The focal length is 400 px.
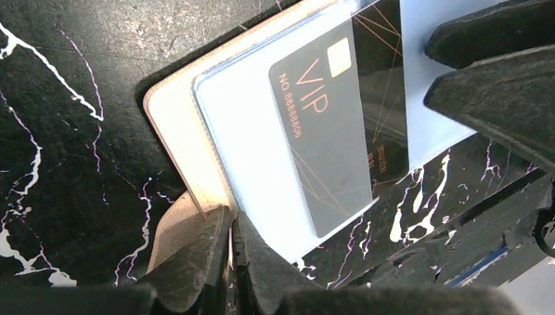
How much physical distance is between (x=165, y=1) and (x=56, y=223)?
0.073 metres

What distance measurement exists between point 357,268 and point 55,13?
19.4 centimetres

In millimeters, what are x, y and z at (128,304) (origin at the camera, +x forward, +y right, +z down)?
(34, -13, 13)

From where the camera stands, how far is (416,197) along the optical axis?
22.9 centimetres

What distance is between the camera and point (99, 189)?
11.8 cm

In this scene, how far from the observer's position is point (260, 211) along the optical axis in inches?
5.83

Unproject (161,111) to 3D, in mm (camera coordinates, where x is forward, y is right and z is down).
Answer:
(114, -34, -13)

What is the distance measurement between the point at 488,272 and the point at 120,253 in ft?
1.067

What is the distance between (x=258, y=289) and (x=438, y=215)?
0.676ft

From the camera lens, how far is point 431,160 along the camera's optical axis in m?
0.220

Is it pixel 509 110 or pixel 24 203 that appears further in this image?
pixel 509 110

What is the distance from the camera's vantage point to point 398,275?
0.272m

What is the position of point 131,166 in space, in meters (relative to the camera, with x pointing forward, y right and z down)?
(0.121, -0.046, 0.003)

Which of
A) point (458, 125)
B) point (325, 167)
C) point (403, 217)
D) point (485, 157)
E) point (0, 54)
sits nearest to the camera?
point (0, 54)

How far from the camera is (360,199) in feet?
0.588

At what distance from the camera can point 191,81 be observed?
116 mm

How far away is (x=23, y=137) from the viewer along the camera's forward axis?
0.099 m

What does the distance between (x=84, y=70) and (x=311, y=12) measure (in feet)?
0.234

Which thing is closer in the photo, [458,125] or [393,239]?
[458,125]

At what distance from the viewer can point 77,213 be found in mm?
117

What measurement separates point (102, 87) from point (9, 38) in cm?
2.5

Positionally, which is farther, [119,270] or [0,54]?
[119,270]

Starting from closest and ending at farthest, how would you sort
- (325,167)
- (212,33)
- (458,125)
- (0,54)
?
(0,54) → (212,33) → (325,167) → (458,125)
